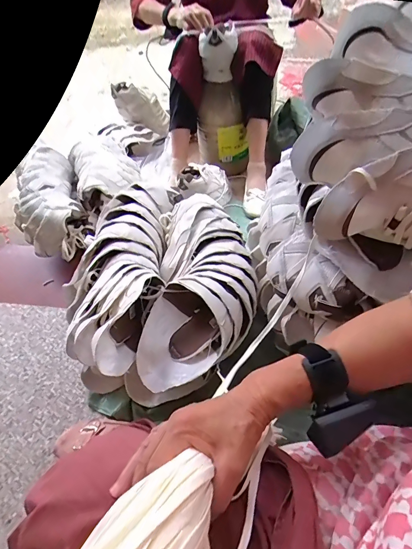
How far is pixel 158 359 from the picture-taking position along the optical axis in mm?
642

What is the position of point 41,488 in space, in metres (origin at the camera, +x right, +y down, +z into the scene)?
(-0.164, 0.214, 0.327)

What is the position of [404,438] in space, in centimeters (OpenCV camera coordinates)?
(21.2, 17.6, 34.9)

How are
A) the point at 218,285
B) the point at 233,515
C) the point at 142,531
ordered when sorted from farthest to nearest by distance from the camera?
the point at 218,285 → the point at 233,515 → the point at 142,531

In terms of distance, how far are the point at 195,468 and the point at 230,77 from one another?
109.2cm

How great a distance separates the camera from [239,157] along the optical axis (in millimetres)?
1199

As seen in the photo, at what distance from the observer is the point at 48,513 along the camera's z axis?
302 millimetres

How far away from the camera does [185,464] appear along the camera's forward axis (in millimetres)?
263

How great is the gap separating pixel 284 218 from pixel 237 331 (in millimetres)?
234

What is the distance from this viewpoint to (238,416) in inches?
11.60

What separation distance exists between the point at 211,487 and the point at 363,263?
0.386m

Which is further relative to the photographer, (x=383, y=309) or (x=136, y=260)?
(x=136, y=260)

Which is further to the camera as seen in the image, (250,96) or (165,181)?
(165,181)

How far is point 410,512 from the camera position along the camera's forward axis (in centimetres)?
21.3

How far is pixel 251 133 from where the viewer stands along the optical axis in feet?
3.793

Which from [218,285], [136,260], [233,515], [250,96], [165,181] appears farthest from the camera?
[165,181]

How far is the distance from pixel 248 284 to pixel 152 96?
1.138m

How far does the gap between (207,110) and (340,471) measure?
111.6 centimetres

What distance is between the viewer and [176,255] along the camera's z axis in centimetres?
72.4

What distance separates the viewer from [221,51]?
3.149ft

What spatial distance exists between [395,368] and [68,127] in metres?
1.790

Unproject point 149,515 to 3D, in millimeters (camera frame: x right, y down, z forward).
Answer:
(-40, 168, 228)
